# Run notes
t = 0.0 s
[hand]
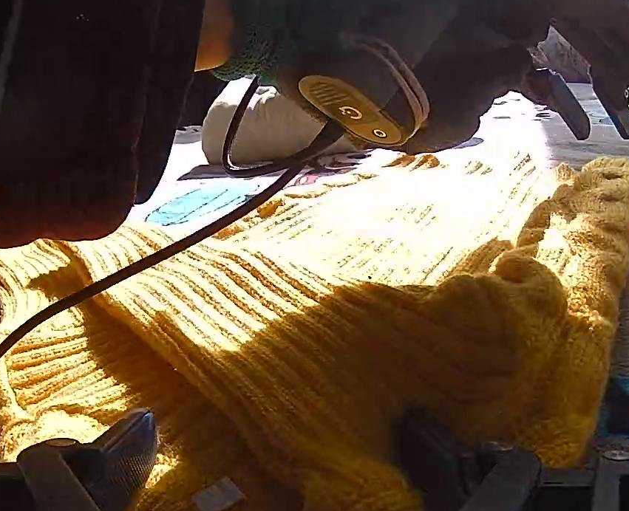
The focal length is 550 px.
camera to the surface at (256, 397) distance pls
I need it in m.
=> Approximately 0.153 m.
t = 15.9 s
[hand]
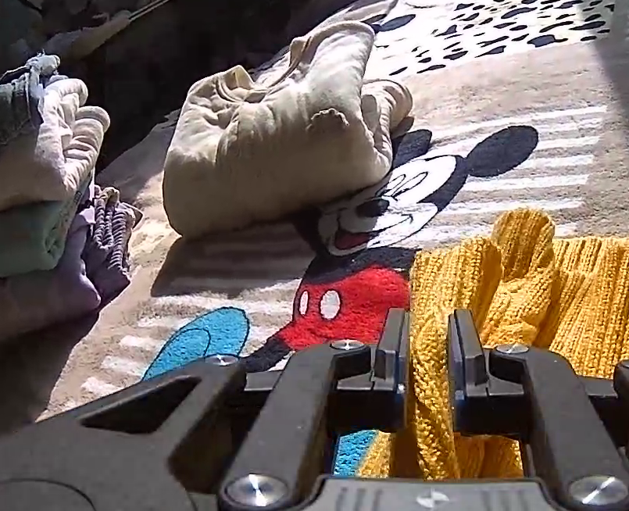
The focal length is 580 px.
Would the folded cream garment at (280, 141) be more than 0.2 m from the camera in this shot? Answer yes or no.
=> Yes
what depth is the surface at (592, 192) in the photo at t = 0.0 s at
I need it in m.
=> The depth is 0.290 m.
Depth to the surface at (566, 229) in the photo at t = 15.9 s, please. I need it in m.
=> 0.297 m, roughly.
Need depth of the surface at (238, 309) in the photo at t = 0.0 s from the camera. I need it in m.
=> 0.194 m from the camera.
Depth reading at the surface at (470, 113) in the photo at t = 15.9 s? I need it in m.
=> I'd say 0.470 m.
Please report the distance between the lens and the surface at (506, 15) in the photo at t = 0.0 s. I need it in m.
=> Depth: 0.189 m.
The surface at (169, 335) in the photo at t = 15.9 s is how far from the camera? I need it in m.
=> Maybe 0.398 m.
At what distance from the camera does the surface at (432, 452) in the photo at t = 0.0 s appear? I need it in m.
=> The camera is 0.106 m from the surface at (432, 452) in the photo at t = 0.0 s.
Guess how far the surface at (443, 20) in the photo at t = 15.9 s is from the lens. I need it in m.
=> 0.792 m, roughly.
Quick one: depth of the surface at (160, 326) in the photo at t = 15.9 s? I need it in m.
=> Somewhere near 0.411 m.
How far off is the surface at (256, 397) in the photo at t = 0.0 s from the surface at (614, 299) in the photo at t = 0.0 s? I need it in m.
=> The distance is about 0.137 m.
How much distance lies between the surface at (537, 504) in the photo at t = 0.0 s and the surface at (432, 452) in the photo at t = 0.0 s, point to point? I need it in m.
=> 0.029 m
